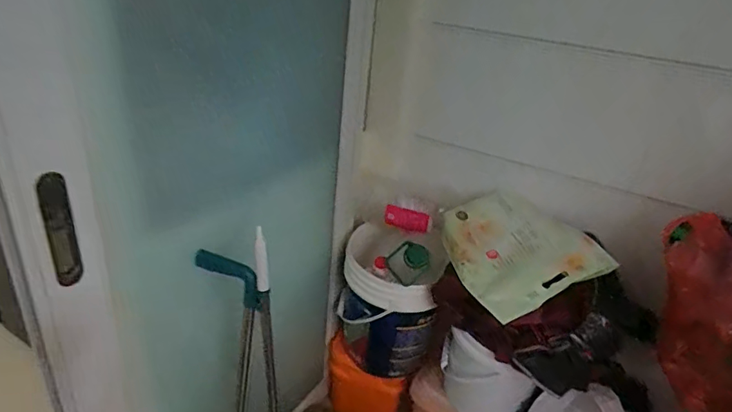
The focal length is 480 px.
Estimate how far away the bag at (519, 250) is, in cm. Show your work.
Edges: (465, 289), (582, 231)
Actual size ≈ 30.1 cm
Size in pixels = √((582 - 465)² + (289 - 231)²) = 131 px
Distance from the camera = focal length × actual size / size in pixels = 480 × 30.1 / 131 = 110.3 cm
